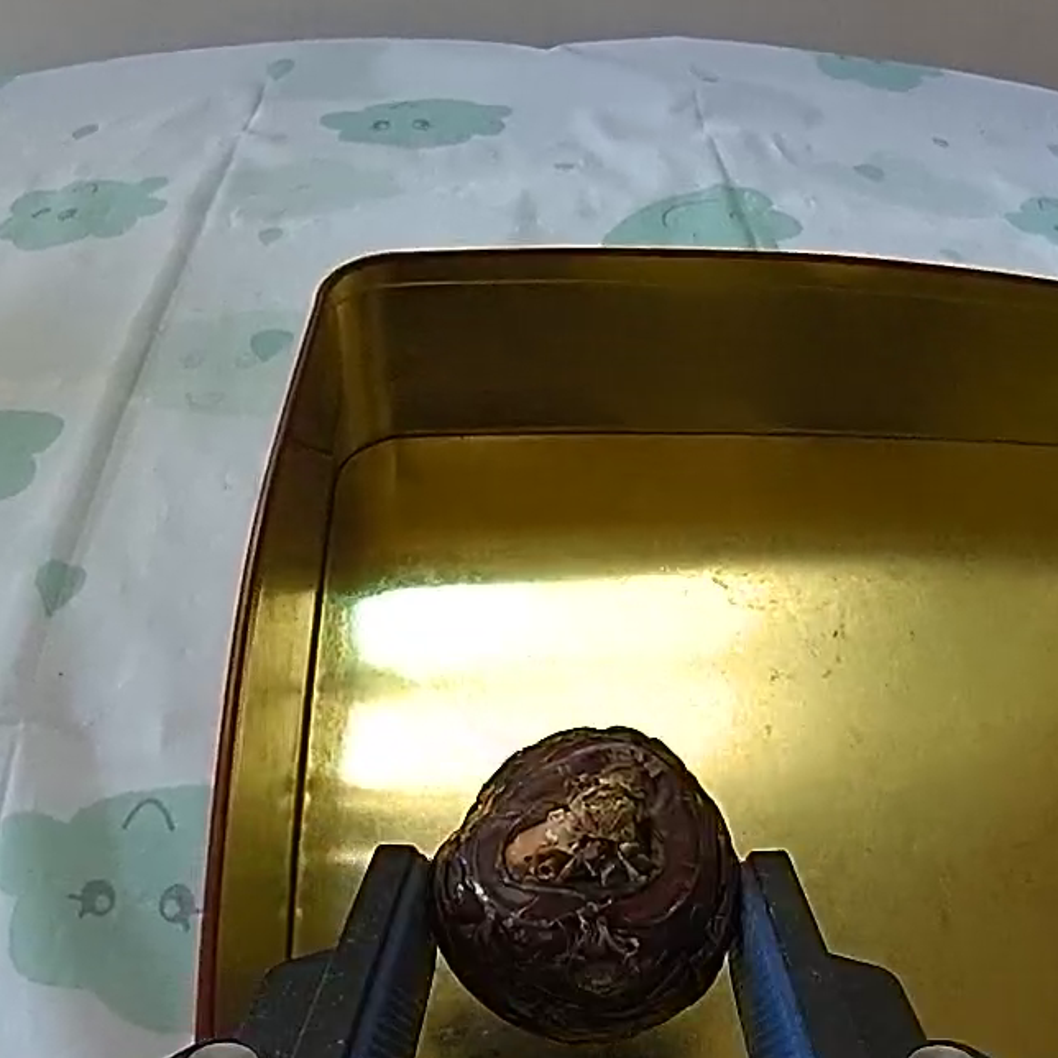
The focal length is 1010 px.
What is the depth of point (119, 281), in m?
0.263
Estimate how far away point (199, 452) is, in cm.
21.9
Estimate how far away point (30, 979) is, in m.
0.141
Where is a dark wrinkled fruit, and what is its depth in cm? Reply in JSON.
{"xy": [585, 883], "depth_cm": 10.6}
